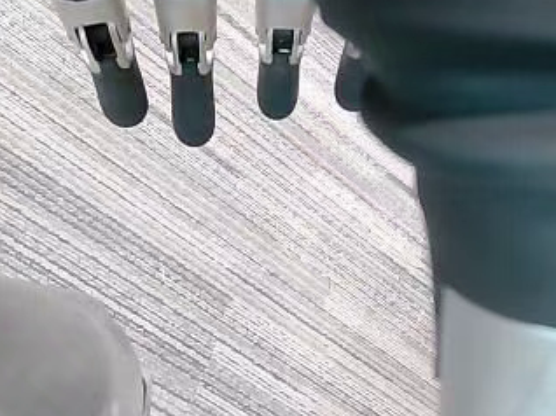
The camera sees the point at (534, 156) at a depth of 4.7 cm.
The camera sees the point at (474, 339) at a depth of 5.8 cm.
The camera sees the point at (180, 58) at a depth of 14.8 cm.
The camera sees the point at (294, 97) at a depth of 18.8 cm.
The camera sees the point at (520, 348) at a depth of 5.6 cm.
